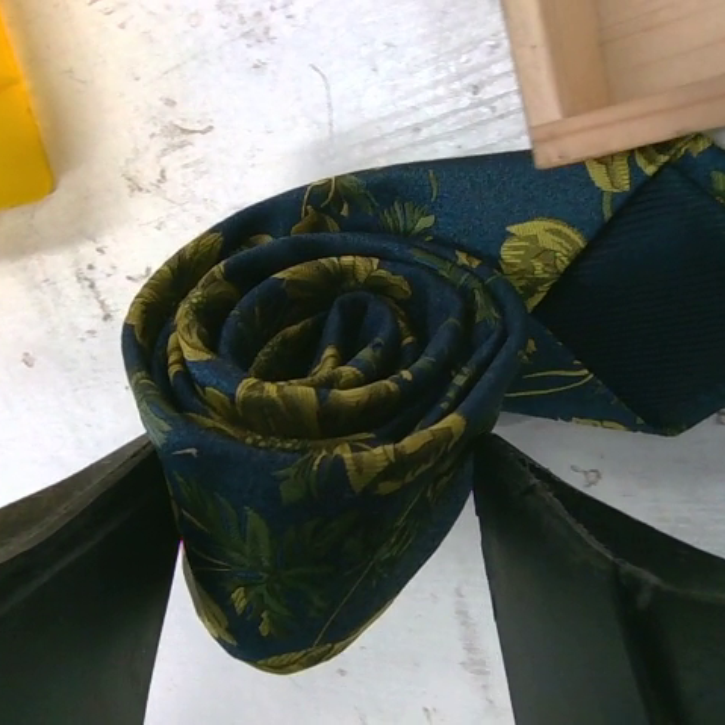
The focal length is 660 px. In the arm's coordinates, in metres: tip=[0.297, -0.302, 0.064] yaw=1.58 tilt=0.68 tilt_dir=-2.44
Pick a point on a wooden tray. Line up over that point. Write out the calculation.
Wooden tray: at (644, 70)
Where the gripper would land: (326, 444)
Gap right in the picture ~ 0.051 m
Gap up in the picture ~ 0.080 m
Picture right, in the arm's axes = (cos(yaw), sin(yaw)) = (cos(1.58), sin(1.58)) = (-0.009, 1.000)
Picture up, in the arm's axes = (-sin(yaw), cos(yaw)) = (-1.000, -0.009)
Move = gap right * picture right + gap up * picture up = 0.051 * (-0.009, 1.000) + 0.080 * (-1.000, -0.009) = (-0.080, 0.050) m
Target = tip + move = (0.297, -0.302) + (-0.080, 0.050) = (0.217, -0.252) m
Distance to move = sqrt((-0.080)**2 + 0.050**2) = 0.094 m
Lined up before moving (within 0.02 m)? 0.094 >= 0.02, so no
